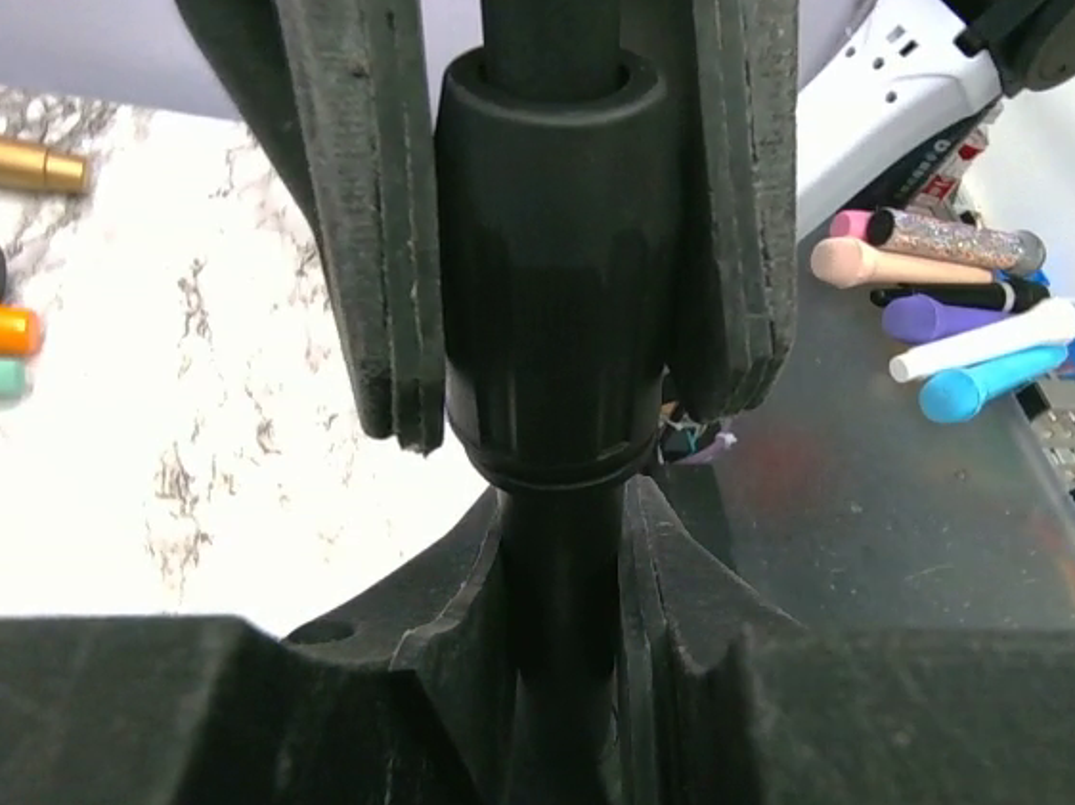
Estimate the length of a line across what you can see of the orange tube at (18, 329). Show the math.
Actual size ≈ 2.7 cm
Endpoints: (18, 308), (18, 356)
Apparent size = 356 − 308 = 48 px
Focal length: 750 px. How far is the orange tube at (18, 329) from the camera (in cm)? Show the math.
Depth = focal length × actual size / apparent size = 750 × 2.7 / 48 = 42.2 cm
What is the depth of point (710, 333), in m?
0.08
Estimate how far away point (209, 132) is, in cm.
57.8
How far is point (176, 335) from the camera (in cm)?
47.3
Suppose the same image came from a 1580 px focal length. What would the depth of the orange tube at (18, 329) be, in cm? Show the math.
Depth = focal length × actual size / apparent size = 1580 × 2.7 / 48 = 88.9 cm
